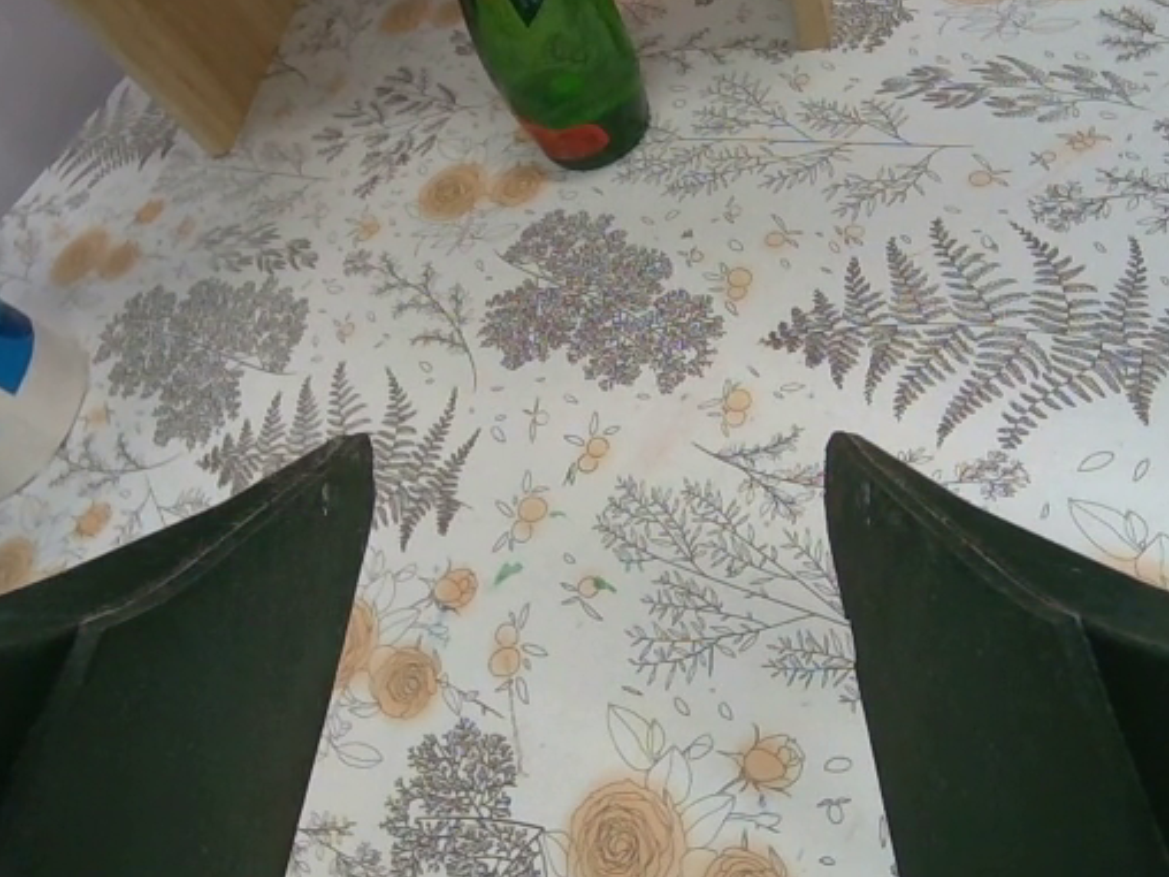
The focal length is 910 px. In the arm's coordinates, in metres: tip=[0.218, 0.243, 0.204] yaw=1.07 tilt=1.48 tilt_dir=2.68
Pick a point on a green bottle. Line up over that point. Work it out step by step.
Green bottle: at (553, 44)
Going straight down, the gripper lands at: (807, 706)
Gap right in the picture ≈ -0.064 m
Gap up in the picture ≈ 0.260 m
Picture right, in the arm's axes = (cos(yaw), sin(yaw)) = (cos(1.07), sin(1.07)) = (0.480, 0.877)
Picture up, in the arm's axes = (-sin(yaw), cos(yaw)) = (-0.877, 0.480)
Move = gap right · picture right + gap up · picture up = -0.064 · (0.480, 0.877) + 0.260 · (-0.877, 0.480) = (-0.259, 0.069) m
Goal = tip + move = (0.218, 0.243) + (-0.259, 0.069) = (-0.041, 0.312) m
Distance to move = √((-0.259)² + 0.069²) = 0.268 m
Already lined up (within 0.02 m)? 0.268 ≥ 0.02, so no
